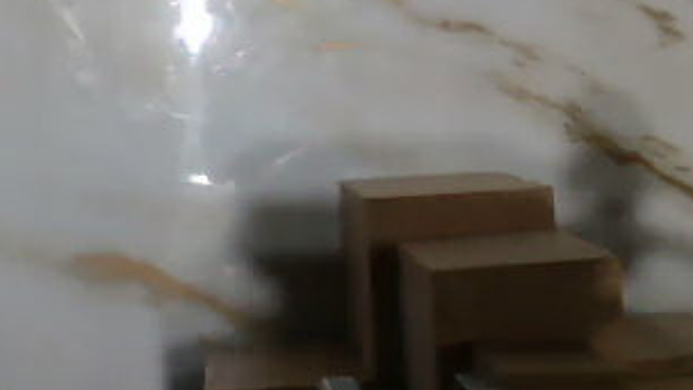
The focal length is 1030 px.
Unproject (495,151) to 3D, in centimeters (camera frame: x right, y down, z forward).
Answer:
(5.4, -1.6, 38.6)

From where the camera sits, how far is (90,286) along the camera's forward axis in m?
0.373

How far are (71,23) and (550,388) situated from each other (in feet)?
0.716

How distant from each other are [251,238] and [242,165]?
1.07 inches

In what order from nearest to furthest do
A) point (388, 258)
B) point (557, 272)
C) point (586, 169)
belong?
point (557, 272), point (388, 258), point (586, 169)

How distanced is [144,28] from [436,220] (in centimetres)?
12.9

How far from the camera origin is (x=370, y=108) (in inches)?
14.89

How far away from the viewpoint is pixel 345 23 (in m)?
0.374

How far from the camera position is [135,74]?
0.367 m

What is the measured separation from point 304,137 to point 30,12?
109mm

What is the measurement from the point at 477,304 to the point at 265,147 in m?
0.126

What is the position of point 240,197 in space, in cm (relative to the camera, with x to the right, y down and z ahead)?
(-3.9, 0.1, 37.6)

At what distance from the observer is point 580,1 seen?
1.257ft

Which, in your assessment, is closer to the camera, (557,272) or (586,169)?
(557,272)

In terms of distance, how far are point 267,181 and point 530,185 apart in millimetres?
97

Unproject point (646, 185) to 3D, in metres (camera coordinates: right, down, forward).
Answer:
(0.109, -0.004, 0.394)

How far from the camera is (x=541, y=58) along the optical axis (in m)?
0.384

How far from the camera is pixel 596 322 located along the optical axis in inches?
11.04

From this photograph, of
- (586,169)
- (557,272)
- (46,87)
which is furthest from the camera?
(586,169)

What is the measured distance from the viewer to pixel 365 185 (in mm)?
355

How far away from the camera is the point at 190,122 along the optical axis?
0.371m

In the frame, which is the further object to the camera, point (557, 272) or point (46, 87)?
point (46, 87)

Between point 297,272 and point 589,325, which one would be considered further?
point 297,272
